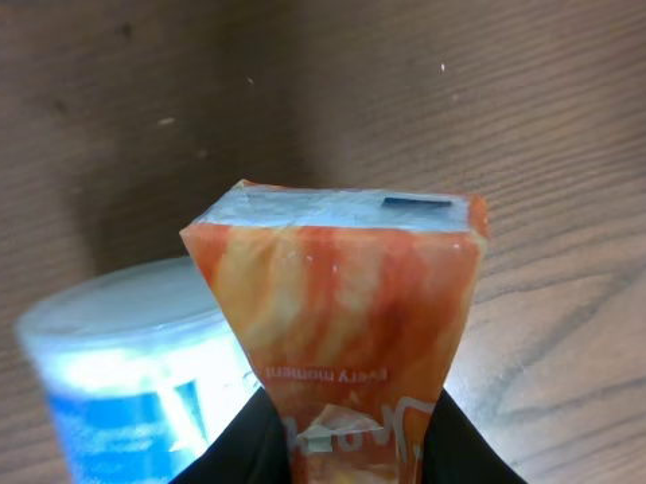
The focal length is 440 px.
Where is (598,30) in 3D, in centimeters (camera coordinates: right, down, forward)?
(11.8, -9.1, 17.8)

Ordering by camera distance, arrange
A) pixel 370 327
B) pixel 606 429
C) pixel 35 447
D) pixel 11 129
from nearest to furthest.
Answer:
pixel 370 327, pixel 11 129, pixel 35 447, pixel 606 429

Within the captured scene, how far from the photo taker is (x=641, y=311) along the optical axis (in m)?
0.20

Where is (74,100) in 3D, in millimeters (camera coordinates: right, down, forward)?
(-93, -53, 170)

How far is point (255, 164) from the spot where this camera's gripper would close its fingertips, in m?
0.11

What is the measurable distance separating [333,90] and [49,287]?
13.8 centimetres

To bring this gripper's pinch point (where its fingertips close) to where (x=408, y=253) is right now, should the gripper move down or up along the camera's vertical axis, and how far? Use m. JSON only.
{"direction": "up", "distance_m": 0.032}

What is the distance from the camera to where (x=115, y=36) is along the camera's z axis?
0.549ft

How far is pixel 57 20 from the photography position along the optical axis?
6.50 inches

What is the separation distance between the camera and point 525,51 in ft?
0.58

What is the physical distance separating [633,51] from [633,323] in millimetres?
128

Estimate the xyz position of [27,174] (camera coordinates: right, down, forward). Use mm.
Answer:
(-112, -26, 174)

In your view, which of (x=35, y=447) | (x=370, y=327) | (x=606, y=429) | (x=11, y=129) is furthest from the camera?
(x=606, y=429)

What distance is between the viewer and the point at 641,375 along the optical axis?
8.27 inches

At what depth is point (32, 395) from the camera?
0.19 meters

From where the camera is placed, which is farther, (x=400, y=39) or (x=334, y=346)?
(x=400, y=39)

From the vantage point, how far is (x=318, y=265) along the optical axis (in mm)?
63

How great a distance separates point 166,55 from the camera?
170mm

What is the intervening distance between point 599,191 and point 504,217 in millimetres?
48

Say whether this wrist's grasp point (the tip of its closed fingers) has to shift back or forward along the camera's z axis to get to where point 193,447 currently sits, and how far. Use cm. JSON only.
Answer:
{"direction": "forward", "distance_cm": 2.6}

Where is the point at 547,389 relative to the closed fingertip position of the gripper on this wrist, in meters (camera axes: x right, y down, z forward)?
(0.105, 0.039, 0.112)

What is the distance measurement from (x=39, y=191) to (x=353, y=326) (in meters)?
0.16

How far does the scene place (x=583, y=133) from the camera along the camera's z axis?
0.610 ft

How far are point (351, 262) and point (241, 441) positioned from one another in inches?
1.22

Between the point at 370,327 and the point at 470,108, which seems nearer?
the point at 370,327

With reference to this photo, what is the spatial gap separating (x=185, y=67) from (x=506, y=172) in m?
0.14

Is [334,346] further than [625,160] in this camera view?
No
